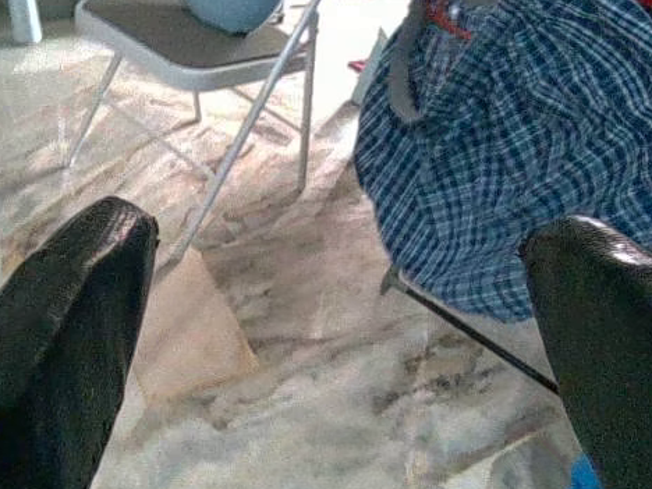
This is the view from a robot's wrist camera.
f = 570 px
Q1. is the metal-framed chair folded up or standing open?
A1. it's standing open on its legs.

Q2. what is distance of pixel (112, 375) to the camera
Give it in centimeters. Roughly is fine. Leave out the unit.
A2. 8

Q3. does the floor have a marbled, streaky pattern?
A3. yes, it does

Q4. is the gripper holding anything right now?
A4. no, its two black fingers are apart with nothing between them.

